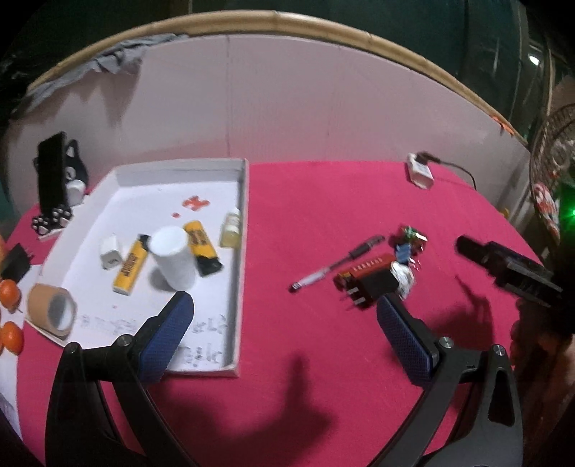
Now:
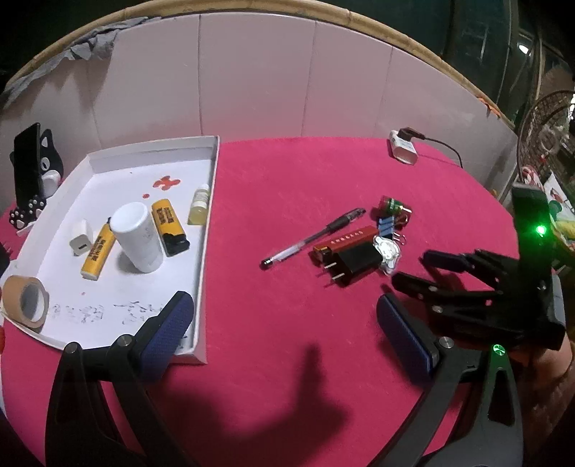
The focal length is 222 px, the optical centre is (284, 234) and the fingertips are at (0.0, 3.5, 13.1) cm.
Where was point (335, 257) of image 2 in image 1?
[357, 283]
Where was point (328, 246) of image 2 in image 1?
[350, 272]
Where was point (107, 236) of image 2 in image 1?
[139, 253]
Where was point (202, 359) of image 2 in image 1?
[237, 373]
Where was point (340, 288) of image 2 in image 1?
[360, 311]
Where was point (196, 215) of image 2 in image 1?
[228, 239]
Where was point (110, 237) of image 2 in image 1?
[142, 254]
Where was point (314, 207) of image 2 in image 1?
[338, 234]
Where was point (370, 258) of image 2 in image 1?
[388, 284]
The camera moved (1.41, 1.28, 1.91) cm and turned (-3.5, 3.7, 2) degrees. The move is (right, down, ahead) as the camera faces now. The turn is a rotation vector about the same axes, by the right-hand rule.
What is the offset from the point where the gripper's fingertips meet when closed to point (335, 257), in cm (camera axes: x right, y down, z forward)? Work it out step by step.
In image 1: (357, 283)
Lens distortion: small
Corrected for the turn = (357, 283) rotated by (3.5, -3.7, -2) degrees = (342, 266)
Parallax in y = 266 − 257 = 9 px, too small to triangulate
Depth by eye ≈ 19.2 cm
Right of the camera = (x − centre x) × depth ÷ focal length = (335 − 284) × 19.2 ÷ 222 = 4.4 cm
Down from the camera = (y − centre y) × depth ÷ focal length = (257 − 234) × 19.2 ÷ 222 = 2.0 cm
Offset = (right, down, depth) − fingertips = (4.4, 2.0, 19.2) − (0.0, 3.5, 13.1) = (4.4, -1.5, 6.1) cm
Would closing now pinch that exact spot? no
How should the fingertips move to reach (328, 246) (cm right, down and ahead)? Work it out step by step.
In image 1: (350, 272)
Lens distortion: too large to triangulate
Depth by eye ≈ 20.1 cm
Right of the camera = (x − centre x) × depth ÷ focal length = (328 − 284) × 20.1 ÷ 222 = 4.0 cm
Down from the camera = (y − centre y) × depth ÷ focal length = (246 − 234) × 20.1 ÷ 222 = 1.1 cm
Offset = (right, down, depth) − fingertips = (4.0, 1.1, 20.1) − (0.0, 3.5, 13.1) = (4.0, -2.4, 7.0) cm
Would closing now pinch that exact spot? no
